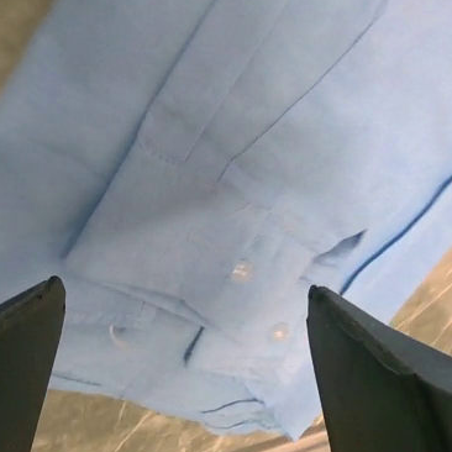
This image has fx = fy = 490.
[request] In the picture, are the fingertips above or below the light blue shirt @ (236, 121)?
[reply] The fingertips appear below the light blue shirt @ (236, 121) in the picture.
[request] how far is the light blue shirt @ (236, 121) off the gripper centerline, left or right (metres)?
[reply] Should be 0.018m to the right.
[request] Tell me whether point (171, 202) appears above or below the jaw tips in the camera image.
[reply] In the camera image, point (171, 202) is above the jaw tips.
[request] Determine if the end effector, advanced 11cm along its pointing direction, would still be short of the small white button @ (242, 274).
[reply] no
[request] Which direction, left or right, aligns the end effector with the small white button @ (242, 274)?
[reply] I'm going with right.
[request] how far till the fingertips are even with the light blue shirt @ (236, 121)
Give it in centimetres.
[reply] 8.0cm from the fingertips.
